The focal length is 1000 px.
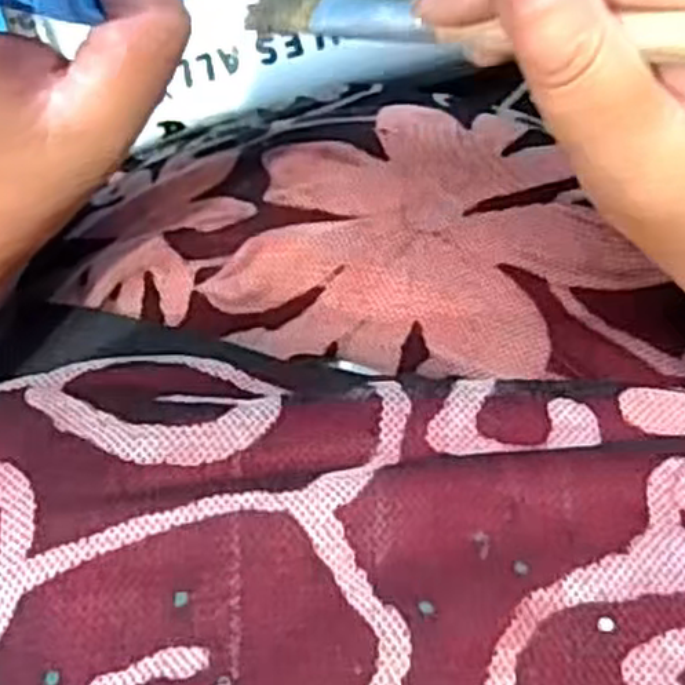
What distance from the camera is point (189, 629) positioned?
18.0 centimetres

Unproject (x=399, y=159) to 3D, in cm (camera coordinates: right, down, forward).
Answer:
(1.8, -6.1, 32.1)

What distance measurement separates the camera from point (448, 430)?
8.53 inches

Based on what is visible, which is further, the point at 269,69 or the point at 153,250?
the point at 269,69

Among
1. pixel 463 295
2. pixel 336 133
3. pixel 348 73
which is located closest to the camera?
pixel 463 295

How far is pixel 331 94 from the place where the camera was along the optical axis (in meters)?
0.445

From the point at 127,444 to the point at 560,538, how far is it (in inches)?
3.38

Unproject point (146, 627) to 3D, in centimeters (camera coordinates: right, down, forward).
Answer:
(-3.4, 4.9, 18.1)

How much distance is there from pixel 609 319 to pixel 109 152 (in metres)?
0.148

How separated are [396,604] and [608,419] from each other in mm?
72

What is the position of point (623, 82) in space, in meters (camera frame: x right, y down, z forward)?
(0.059, -0.055, 0.204)

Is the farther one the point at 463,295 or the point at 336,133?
the point at 336,133

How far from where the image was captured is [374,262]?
0.290 metres

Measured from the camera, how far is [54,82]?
0.229 m

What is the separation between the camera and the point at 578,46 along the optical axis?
19.6cm

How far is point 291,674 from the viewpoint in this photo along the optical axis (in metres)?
0.173

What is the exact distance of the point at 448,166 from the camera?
31.7cm

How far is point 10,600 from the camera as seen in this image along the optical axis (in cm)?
18.3

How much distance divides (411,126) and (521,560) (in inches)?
7.26

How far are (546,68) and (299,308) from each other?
0.111m

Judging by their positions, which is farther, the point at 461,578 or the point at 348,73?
the point at 348,73

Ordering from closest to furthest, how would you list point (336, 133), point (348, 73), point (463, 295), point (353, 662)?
point (353, 662) → point (463, 295) → point (336, 133) → point (348, 73)

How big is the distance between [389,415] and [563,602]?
5.2 cm
